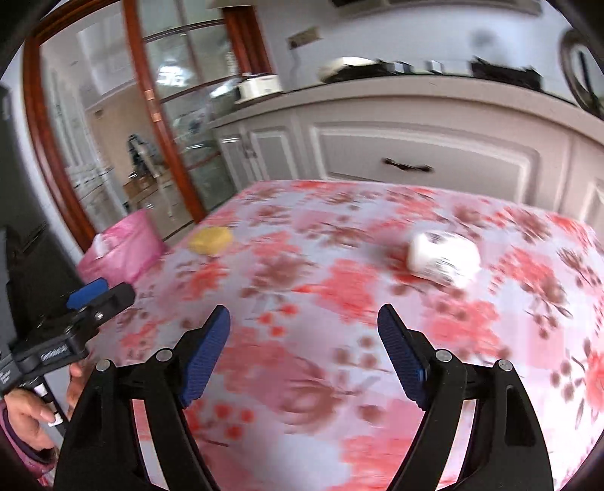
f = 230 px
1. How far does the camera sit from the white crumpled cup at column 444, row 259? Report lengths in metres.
0.178
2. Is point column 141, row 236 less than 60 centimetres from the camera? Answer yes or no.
Yes
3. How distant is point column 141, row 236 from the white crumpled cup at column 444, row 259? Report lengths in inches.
19.5
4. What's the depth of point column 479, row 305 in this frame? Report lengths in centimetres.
17.4
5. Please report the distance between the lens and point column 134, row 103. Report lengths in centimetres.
345.1
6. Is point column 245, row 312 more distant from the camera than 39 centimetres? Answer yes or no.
No
